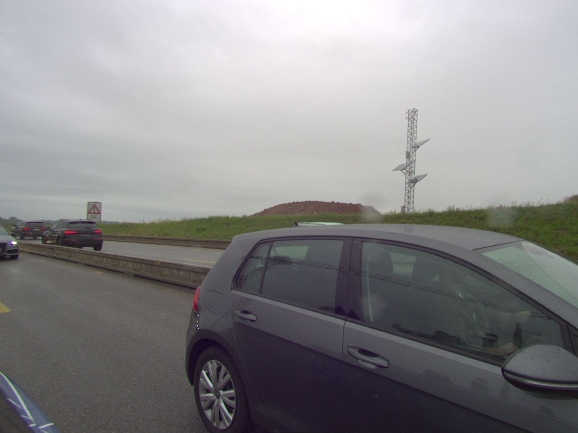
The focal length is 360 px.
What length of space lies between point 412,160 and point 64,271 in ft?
97.7

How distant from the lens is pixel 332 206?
4254 cm

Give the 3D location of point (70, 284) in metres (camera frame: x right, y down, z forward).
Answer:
(-5.20, 1.59, 8.83)

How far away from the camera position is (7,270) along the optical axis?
11755 millimetres

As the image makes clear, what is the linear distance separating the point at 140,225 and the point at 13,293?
4320cm

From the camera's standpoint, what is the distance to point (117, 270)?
10771 mm

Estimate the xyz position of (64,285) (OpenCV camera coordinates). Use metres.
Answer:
(-5.27, 1.57, 8.72)

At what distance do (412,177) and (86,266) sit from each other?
1115 inches

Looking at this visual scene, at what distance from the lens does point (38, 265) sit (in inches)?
520

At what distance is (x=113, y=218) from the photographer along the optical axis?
38406mm

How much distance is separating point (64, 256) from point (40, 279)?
549 centimetres

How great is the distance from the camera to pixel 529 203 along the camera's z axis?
18.1 m

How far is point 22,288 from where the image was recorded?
845 cm

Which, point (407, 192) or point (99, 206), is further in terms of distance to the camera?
point (99, 206)

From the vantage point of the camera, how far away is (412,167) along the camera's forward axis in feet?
109

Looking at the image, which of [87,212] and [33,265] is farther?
[87,212]

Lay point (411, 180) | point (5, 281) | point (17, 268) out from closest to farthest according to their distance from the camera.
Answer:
point (5, 281) → point (17, 268) → point (411, 180)

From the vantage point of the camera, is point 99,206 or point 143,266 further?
point 99,206

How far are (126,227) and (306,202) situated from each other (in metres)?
24.8

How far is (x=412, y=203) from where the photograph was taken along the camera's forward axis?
109 feet

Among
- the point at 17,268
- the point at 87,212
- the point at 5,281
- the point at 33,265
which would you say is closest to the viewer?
the point at 5,281

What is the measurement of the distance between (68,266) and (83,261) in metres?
0.50

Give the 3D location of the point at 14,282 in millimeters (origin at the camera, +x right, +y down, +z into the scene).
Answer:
(-6914, 1619, 9422)
